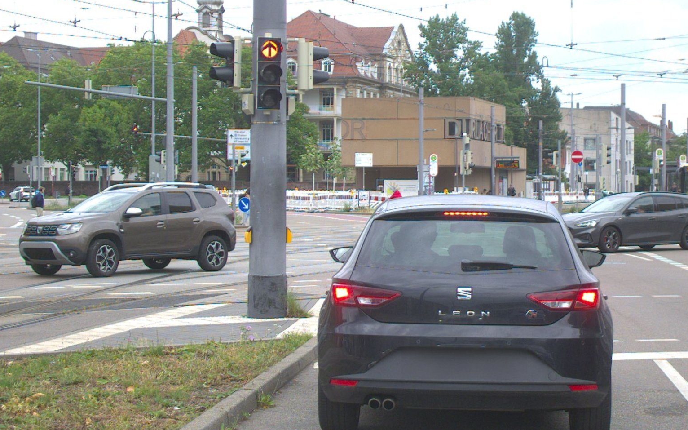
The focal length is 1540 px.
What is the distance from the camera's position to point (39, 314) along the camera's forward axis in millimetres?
18640

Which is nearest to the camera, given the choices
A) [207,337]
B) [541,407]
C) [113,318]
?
[541,407]

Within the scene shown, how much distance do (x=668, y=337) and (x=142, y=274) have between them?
43.3 ft

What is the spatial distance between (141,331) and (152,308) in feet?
12.0

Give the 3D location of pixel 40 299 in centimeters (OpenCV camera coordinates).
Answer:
(-416, 115, 2122)

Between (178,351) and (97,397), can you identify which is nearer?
(97,397)

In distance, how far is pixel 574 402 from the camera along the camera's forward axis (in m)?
8.52

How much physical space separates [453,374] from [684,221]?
30328mm

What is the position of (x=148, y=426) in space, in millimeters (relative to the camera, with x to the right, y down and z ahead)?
(-1129, 1216, 8948)

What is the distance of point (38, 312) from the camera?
18833 millimetres

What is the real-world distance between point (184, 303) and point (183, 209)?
340 inches

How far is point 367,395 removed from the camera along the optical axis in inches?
337

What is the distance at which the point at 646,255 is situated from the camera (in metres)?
34.1

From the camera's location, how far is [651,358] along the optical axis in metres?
13.8

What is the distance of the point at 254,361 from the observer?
39.4 ft

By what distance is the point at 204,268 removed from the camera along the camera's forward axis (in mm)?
28774

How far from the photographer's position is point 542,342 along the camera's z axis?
8.47 metres

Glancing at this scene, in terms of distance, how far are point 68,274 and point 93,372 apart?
16387 millimetres

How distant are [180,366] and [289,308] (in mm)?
5676

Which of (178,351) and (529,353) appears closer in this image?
(529,353)

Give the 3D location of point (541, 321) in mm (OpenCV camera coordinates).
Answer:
(1091, 580, 8471)

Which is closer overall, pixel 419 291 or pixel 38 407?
pixel 419 291

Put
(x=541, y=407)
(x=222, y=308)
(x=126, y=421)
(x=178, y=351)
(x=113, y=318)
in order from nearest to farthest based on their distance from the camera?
1. (x=541, y=407)
2. (x=126, y=421)
3. (x=178, y=351)
4. (x=113, y=318)
5. (x=222, y=308)
